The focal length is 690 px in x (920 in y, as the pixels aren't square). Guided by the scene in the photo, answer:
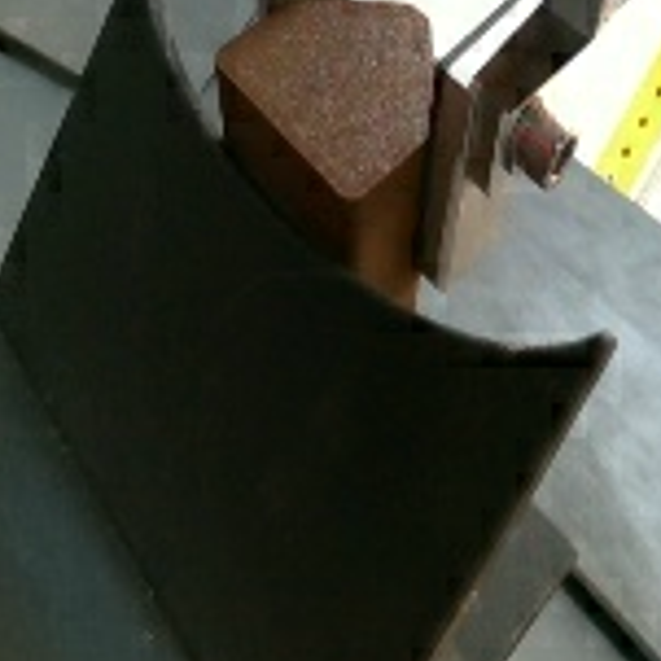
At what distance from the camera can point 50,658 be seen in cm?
10.2

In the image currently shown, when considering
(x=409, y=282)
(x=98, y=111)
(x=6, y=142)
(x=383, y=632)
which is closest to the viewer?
(x=383, y=632)

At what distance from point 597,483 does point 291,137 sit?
259mm

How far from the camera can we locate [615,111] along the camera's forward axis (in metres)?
0.552

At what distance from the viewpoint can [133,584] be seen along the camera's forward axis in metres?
0.126

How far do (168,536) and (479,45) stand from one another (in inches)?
3.33

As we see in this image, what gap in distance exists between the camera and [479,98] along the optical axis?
0.102 meters

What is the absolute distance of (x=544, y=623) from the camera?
0.258 m

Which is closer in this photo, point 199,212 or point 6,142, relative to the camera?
point 199,212

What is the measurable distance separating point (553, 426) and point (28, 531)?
8.7 centimetres

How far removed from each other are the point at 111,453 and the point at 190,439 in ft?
0.059

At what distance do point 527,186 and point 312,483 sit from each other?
0.360 metres

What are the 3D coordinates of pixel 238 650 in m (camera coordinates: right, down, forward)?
(-0.016, 0.041, 0.119)

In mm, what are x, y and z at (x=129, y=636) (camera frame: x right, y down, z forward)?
(-34, 38, 115)

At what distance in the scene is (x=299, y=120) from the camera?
11.8cm

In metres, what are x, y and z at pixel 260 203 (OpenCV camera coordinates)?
(-0.013, -0.017, 0.124)

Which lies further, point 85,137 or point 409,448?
point 85,137

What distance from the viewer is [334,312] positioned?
0.376 ft

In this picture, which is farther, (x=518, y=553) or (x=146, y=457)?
(x=518, y=553)

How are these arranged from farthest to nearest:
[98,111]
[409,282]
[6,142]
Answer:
[6,142], [98,111], [409,282]

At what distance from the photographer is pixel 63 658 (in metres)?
0.103

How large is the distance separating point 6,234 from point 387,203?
0.132 meters

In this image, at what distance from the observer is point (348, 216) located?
0.111 m
